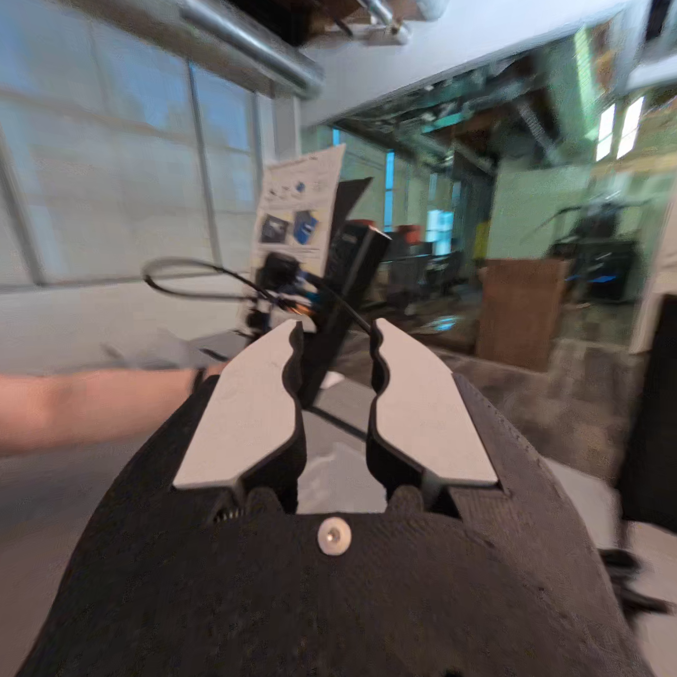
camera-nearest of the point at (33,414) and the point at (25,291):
The point at (33,414)
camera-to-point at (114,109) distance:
8 feet
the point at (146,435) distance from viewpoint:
2 feet
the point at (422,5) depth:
7 feet
